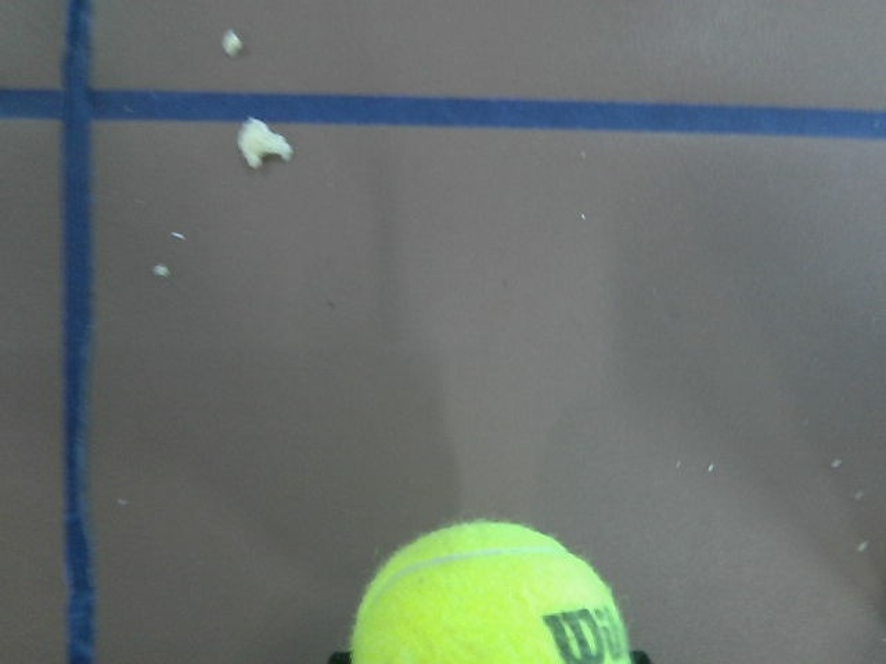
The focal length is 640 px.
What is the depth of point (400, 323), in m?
0.22
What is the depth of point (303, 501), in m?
0.22
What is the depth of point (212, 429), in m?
0.22
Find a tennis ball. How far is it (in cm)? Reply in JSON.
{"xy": [478, 591], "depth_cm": 14.2}
